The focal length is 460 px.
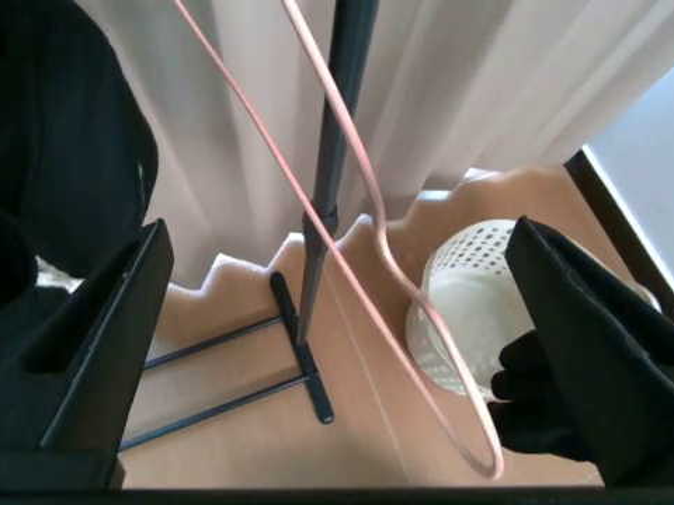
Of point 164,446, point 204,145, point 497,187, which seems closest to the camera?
point 204,145

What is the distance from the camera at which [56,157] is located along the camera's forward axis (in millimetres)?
314

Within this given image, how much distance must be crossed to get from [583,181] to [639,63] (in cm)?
46.2

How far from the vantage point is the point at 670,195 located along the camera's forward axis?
1141mm

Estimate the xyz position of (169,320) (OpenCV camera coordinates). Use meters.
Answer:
(-0.436, 0.175, 1.156)

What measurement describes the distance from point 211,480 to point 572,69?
3.759 feet

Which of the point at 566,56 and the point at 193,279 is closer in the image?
the point at 566,56

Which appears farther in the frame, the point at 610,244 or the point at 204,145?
the point at 610,244

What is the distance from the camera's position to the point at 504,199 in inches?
53.84

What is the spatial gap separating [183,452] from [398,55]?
37.66 inches

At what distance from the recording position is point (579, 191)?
4.572 feet

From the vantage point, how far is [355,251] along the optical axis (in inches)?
49.61

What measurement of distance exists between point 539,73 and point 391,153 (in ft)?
0.973

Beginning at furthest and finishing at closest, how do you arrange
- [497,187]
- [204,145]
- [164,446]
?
[497,187] > [164,446] > [204,145]

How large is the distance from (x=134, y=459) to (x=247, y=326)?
0.403 m

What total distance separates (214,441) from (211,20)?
93.1cm

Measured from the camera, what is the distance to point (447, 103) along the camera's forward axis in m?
0.763

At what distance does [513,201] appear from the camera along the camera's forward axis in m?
1.367

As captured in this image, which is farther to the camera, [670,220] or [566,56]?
[670,220]

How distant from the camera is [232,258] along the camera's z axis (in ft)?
4.025

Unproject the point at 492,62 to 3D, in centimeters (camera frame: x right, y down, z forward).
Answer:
(23.6, -29.3, 71.2)

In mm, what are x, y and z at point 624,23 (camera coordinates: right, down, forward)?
(471, -379, 775)

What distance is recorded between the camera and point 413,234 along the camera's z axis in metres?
1.298
